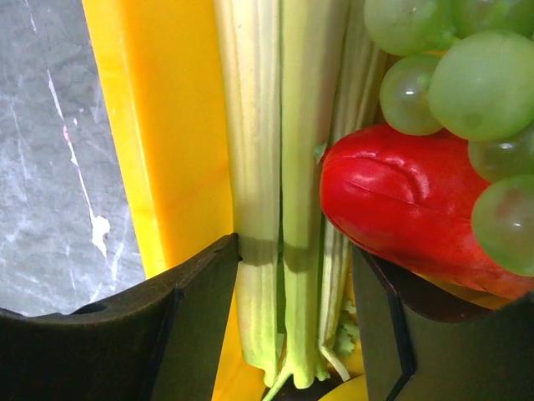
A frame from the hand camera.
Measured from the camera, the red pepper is 9.6 cm away.
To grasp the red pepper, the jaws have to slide right.
